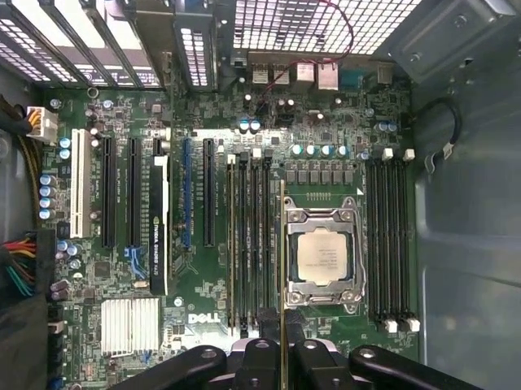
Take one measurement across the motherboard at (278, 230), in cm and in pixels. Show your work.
Physical size ≈ 30.3 cm
Edge pixels: (59, 240), (413, 224)
Apparent size = √((413 − 59)² + (240 − 224)²) = 354 px
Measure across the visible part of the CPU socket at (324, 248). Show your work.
Physical size ≈ 8.2 cm
Edge pixels: (324, 208), (325, 303)
Apparent size = √((325 − 324)² + (303 − 208)²) = 95 px
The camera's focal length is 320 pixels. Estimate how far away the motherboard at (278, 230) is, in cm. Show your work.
Distance = focal length × physical size / apparent size = 320 × 30.3 / 354 = 27.4 cm
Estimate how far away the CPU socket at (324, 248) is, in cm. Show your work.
Distance = focal length × physical size / apparent size = 320 × 8.2 / 95 = 27.6 cm
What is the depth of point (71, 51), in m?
0.210
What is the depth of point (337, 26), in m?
0.215
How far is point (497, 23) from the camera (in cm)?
17.2
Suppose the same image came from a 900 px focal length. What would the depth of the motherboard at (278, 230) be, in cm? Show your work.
Distance = focal length × physical size / apparent size = 900 × 30.3 / 354 = 77.0 cm
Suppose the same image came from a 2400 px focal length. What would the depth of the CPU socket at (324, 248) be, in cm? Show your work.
Distance = focal length × physical size / apparent size = 2400 × 8.2 / 95 = 207.2 cm
